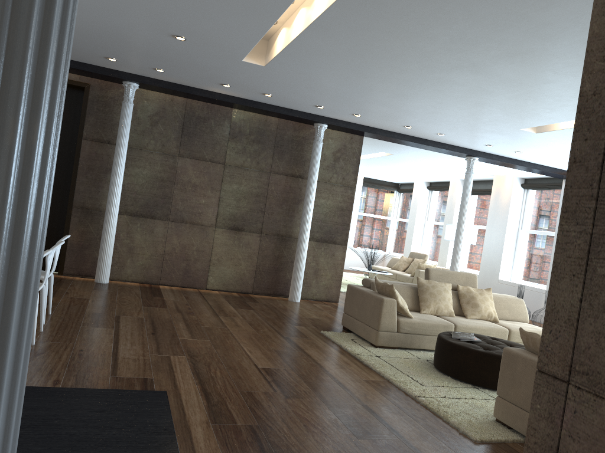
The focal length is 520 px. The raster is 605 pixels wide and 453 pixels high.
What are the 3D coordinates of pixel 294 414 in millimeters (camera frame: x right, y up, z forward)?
(-54, -1275, 3549)

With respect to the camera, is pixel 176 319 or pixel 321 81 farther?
pixel 321 81

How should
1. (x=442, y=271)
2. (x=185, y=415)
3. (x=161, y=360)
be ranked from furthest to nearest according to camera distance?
(x=442, y=271)
(x=161, y=360)
(x=185, y=415)

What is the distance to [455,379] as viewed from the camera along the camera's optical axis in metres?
5.02

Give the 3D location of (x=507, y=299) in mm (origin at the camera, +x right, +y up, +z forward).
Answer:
(2800, -1006, 7165)

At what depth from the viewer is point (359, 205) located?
1686 cm

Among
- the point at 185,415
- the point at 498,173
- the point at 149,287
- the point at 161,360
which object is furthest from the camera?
the point at 498,173

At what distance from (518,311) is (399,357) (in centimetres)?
245

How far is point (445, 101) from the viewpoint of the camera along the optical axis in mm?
6354

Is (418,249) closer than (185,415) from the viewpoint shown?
No

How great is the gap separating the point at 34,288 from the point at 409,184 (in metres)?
16.5

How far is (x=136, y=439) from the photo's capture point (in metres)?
0.80

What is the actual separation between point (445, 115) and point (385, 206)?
33.5 feet

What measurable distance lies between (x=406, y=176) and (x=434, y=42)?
1036 cm

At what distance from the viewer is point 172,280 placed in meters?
8.09

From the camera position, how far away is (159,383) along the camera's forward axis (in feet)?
12.3

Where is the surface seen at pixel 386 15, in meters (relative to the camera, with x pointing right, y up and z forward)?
(0.66, 1.66, 4.09)

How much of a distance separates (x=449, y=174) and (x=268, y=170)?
20.1 feet

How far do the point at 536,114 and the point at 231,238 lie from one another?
15.4 ft

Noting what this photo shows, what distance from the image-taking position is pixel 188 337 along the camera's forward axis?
16.9 ft

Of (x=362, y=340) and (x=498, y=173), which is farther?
(x=498, y=173)

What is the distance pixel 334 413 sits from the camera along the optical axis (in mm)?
3680

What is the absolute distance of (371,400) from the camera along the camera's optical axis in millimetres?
4071
